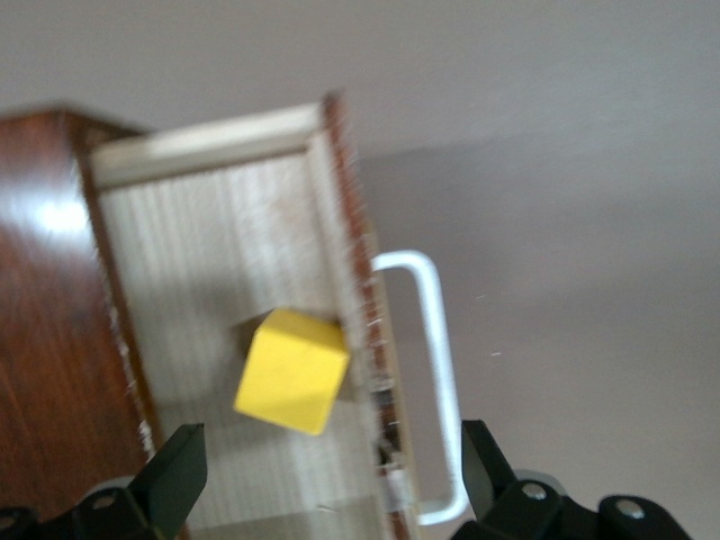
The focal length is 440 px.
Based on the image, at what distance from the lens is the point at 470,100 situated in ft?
1.192

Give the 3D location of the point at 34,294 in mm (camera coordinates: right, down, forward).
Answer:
(-141, 10, 185)

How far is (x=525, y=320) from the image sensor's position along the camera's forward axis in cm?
39.0

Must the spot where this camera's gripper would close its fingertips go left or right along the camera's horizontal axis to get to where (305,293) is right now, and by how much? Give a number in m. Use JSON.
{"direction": "left", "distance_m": 0.025}

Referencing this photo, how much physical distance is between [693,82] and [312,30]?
1.042ft

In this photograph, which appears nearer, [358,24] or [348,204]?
[348,204]

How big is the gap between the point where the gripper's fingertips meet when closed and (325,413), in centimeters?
7.0

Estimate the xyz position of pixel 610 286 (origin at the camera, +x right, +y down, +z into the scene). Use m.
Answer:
(0.219, 0.013, 0.383)

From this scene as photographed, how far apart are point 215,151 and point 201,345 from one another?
0.126 m

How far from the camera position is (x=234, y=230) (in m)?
0.264

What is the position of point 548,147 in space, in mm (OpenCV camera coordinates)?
(157, -105, 367)

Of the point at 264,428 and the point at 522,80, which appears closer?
the point at 264,428

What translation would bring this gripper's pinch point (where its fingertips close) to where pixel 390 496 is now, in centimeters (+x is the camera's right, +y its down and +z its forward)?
(2.5, 5.5, 5.7)

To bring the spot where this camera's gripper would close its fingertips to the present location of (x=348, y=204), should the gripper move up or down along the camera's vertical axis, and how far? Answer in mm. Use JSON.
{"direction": "up", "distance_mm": 90}

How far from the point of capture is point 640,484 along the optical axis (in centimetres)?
41.0

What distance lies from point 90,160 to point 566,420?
420 millimetres

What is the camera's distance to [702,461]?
404 millimetres

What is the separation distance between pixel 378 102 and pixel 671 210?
0.268 meters

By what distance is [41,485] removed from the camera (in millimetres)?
200

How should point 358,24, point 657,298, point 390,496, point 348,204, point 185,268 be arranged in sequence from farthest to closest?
1. point 657,298
2. point 358,24
3. point 185,268
4. point 390,496
5. point 348,204

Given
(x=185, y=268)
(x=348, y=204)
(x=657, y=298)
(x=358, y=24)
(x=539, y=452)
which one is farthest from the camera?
(x=539, y=452)

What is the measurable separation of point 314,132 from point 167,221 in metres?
0.113

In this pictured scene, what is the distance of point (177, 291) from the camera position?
0.272 meters

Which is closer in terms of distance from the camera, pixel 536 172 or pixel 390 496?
pixel 390 496

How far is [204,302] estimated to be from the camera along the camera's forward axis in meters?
0.272

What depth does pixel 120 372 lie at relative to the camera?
190mm

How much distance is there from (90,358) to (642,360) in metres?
0.427
